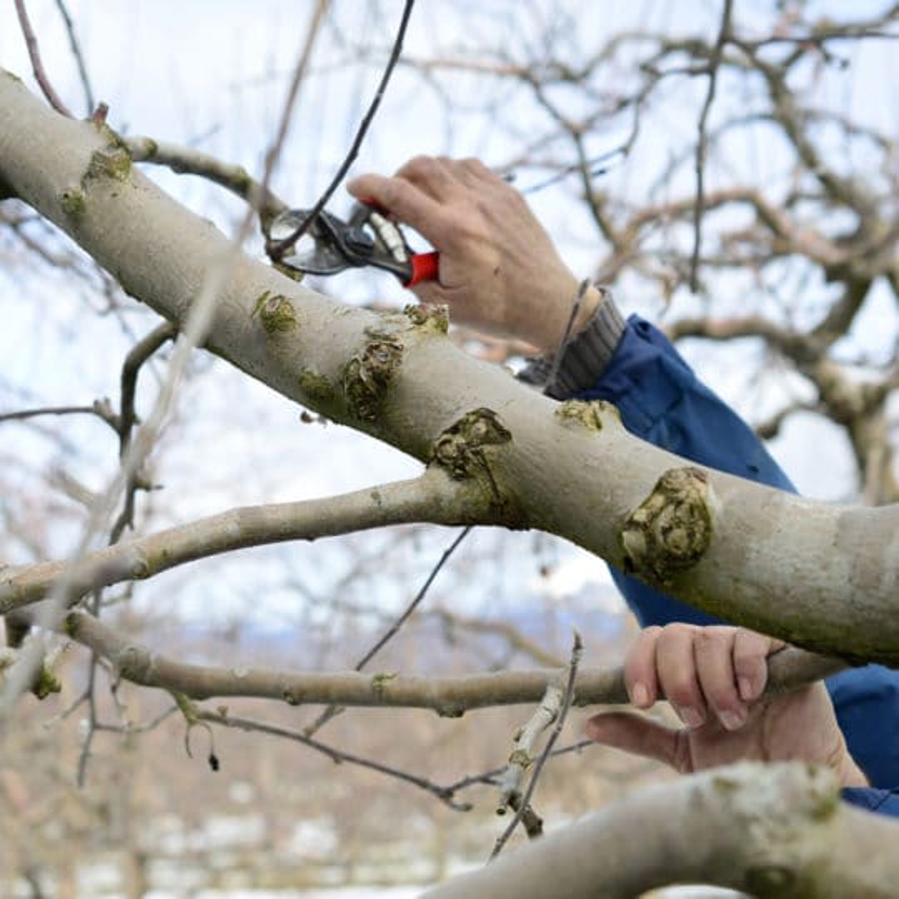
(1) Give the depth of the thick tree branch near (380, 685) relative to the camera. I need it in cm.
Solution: approx. 110.6 centimetres
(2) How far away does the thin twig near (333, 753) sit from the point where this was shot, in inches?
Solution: approx. 48.7 inches
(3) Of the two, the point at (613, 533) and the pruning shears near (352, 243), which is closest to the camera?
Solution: the point at (613, 533)
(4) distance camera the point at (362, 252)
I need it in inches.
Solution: approx. 50.0 inches
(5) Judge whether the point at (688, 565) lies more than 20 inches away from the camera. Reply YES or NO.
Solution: YES
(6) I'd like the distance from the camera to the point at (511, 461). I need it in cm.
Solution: approx. 84.8 centimetres
